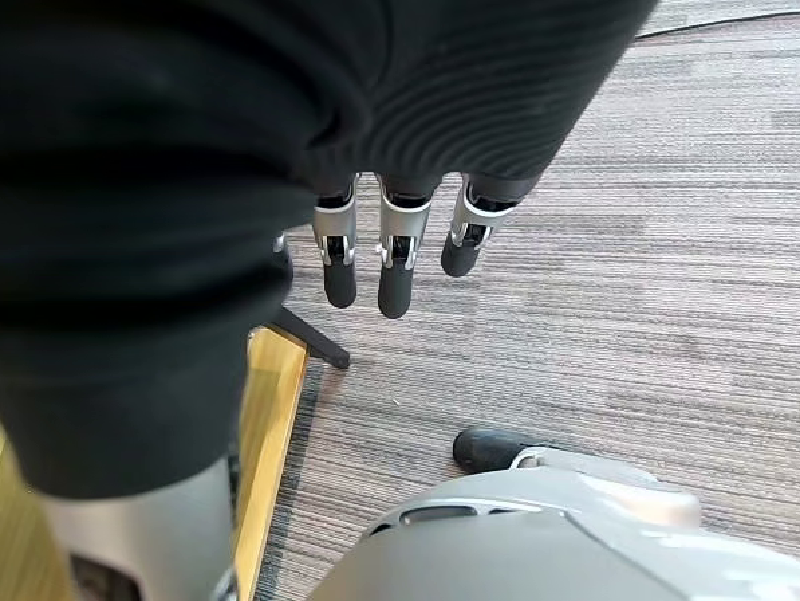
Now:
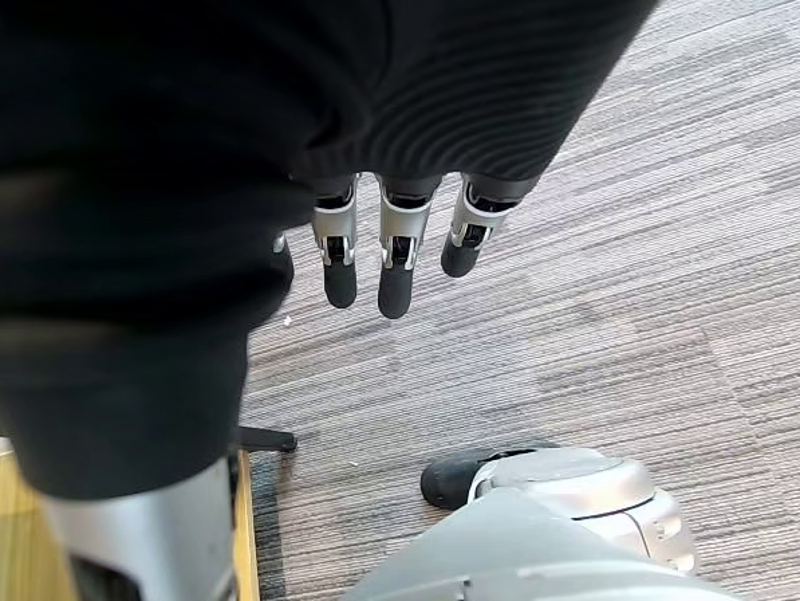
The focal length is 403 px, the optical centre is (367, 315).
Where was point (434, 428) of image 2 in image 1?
[486, 400]
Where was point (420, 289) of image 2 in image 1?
[521, 263]
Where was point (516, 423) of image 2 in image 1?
[569, 425]
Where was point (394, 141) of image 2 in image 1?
on the gripper
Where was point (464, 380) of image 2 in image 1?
[533, 366]
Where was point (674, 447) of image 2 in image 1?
[719, 506]
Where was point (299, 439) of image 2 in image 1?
[353, 361]
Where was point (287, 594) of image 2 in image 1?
[298, 489]
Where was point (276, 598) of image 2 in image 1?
[287, 488]
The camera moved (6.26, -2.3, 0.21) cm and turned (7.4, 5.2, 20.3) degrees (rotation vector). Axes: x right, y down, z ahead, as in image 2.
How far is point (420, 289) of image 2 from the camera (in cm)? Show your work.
Same point in image 1: (521, 263)
Lens distortion: small
Corrected for the turn = (521, 263) rotated by (-7.4, -5.2, -20.3) degrees = (462, 273)
Shift in x = 462 - 420 = 42 px
Pixels from centre = 462 - 367 = 95 px
Depth = (focal length * move right - pixels from centre * move ahead) / shift = (403 * 6.26 - 95 * 0.21) / 42 = (2522.78 - 19.95) / 42 = 2502.83 / 42 = 59.6 cm
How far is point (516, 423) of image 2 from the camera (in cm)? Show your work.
Same point in image 1: (569, 425)
Lens distortion: small
Corrected for the turn = (569, 425) rotated by (-7.4, -5.2, -20.3) degrees = (565, 405)
Shift in x = 565 - 516 = 49 px
Pixels from centre = 565 - 367 = 198 px
Depth = (focal length * move right - pixels from centre * move ahead) / shift = (403 * 6.26 - 198 * 0.21) / 49 = (2522.78 - 41.58) / 49 = 2481.2 / 49 = 50.6 cm
